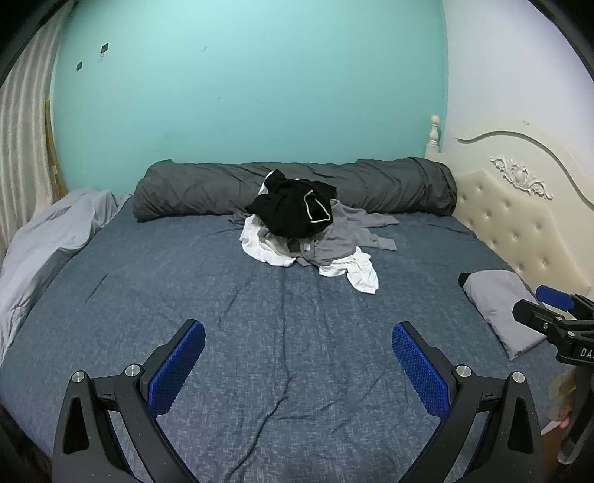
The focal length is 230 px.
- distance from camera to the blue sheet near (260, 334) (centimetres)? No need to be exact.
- 53 cm
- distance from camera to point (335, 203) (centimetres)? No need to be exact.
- 89 cm
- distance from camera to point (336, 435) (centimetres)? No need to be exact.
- 32 cm
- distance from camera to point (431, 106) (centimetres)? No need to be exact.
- 105 cm
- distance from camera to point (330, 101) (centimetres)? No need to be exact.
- 106 cm
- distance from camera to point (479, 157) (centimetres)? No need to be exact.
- 79 cm
